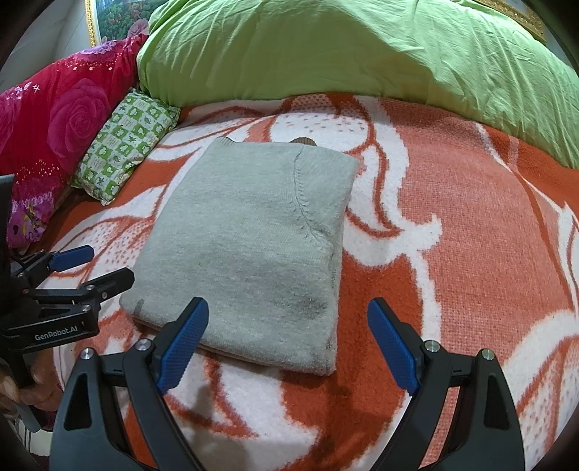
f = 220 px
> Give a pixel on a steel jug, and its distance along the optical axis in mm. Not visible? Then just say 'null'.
null
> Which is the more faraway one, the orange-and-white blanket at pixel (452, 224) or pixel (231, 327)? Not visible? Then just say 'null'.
orange-and-white blanket at pixel (452, 224)
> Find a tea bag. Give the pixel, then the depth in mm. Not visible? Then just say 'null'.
null
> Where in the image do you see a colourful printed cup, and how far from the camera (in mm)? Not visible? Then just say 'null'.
null
